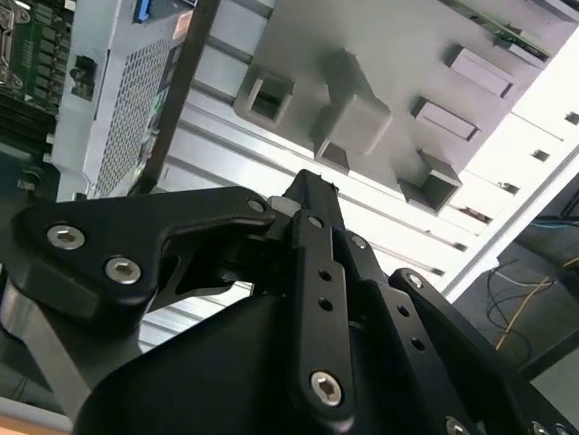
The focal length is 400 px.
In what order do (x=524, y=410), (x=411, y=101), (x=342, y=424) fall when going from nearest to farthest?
(x=342, y=424) < (x=524, y=410) < (x=411, y=101)

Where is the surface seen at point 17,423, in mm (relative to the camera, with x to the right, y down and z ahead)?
(-597, 452, 856)

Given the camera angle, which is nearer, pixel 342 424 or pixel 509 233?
pixel 342 424

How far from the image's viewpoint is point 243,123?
1.187 ft

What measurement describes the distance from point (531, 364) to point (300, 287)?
80.35 inches

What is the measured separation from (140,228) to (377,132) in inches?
6.18

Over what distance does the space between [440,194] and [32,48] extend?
0.36 metres

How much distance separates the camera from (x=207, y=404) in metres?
0.06

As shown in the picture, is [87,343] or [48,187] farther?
[48,187]

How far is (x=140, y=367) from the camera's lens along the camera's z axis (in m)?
0.06

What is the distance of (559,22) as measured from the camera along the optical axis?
30.3 cm

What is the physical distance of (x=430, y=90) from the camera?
333mm

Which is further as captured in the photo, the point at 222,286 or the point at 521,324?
the point at 521,324

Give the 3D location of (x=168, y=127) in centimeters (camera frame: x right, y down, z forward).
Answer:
(-10.6, -7.9, 34.4)

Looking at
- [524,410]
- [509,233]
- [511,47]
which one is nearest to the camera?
[524,410]

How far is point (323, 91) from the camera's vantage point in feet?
1.11

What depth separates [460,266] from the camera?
444 millimetres

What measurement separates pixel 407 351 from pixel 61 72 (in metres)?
0.35

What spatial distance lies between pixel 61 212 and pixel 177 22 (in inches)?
9.02

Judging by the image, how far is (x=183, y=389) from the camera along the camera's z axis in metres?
0.06

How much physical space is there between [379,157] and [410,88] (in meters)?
0.07

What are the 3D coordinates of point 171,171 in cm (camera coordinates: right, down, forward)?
(-11.6, -4.5, 38.8)

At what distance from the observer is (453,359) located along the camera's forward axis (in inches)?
4.08
